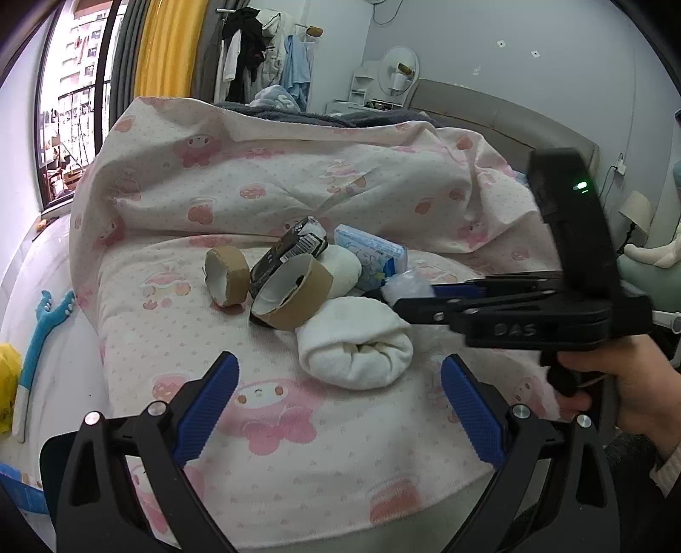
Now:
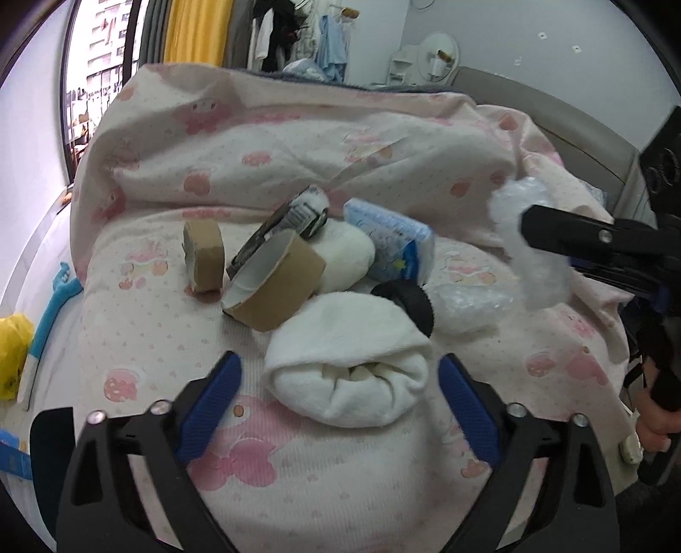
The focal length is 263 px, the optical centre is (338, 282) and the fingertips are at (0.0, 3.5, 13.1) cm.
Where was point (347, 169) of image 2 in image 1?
[329, 199]
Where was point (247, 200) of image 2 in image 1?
[246, 228]
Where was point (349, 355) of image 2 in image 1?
[362, 334]
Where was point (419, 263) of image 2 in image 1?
[395, 274]
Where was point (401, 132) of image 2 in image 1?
[372, 163]
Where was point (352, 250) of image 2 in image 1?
[345, 266]
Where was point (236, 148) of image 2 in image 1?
[233, 182]
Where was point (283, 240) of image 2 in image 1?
[301, 261]
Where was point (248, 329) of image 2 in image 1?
[273, 330]
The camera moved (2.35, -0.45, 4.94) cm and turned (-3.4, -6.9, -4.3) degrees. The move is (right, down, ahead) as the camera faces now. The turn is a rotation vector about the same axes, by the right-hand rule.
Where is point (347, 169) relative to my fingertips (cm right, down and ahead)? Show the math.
In image 1: (329, 199)
Lens distortion: small
With the camera's turn undone = (329, 199) rotated by (3.4, 6.9, 4.3) degrees = (368, 182)
Shift in x = 368 - 347 = 21 px
Pixels from centre = 368 - 338 = 30 px
Depth = (focal length * move right - pixels from centre * move ahead) / shift = (263 * 2.35 - 30 * 4.94) / 21 = (618.05 - 148.2) / 21 = 469.85 / 21 = 22.4 cm
Right of the camera: about 0.8 cm
Down from the camera: about -10.2 cm
From the fingertips = (right, down, depth) - fingertips = (0.8, -10.2, 22.4) - (0.0, 3.5, 13.1) = (0.8, -13.7, 9.3) cm
If I closed now, would that point be between the fingertips? no
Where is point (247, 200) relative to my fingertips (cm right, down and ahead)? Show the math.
In image 1: (246, 228)
Lens distortion: small
With the camera's turn undone = (246, 228) rotated by (3.4, 6.9, 4.3) degrees = (284, 208)
Shift in x = 284 - 247 = 37 px
Pixels from centre = 284 - 338 = -54 px
Depth = (focal length * move right - pixels from centre * move ahead) / shift = (263 * 2.35 - (-54) * 4.94) / 37 = (618.05 - (-266.76)) / 37 = 884.81 / 37 = 23.9 cm
Right of the camera: about -9.0 cm
Down from the camera: about -8.0 cm
From the fingertips = (right, down, depth) - fingertips = (-9.0, -8.0, 23.9) - (0.0, 3.5, 13.1) = (-9.0, -11.5, 10.8) cm
If I closed now, would that point be between the fingertips? no
